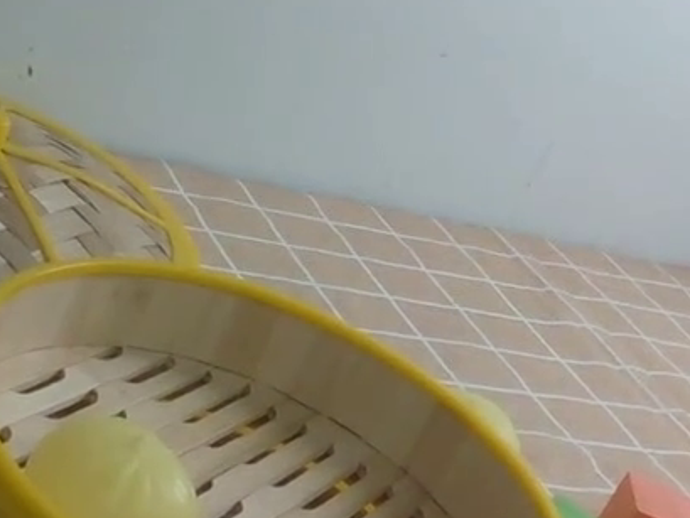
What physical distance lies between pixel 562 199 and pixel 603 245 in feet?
0.193

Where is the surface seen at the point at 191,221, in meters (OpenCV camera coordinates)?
(-0.081, -0.020, 0.802)

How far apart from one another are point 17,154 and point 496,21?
0.344 meters

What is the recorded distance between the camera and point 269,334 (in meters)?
0.602

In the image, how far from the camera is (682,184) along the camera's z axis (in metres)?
1.067

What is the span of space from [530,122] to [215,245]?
0.893 ft

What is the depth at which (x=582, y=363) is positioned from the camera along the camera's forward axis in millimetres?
860

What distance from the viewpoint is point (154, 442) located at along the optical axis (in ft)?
1.570

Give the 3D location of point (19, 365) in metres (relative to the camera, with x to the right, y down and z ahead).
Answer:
(-0.116, 0.038, 0.533)

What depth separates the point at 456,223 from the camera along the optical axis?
0.989 metres

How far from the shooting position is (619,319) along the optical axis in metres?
0.956

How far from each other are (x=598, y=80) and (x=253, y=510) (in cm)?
53.0

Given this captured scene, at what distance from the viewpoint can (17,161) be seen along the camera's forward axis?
26.98 inches

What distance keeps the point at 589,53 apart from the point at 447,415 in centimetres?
43.6

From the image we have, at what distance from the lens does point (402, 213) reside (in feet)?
3.145

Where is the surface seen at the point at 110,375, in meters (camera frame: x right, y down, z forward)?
(-0.088, 0.044, 0.566)

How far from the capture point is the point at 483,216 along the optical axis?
3.288 feet
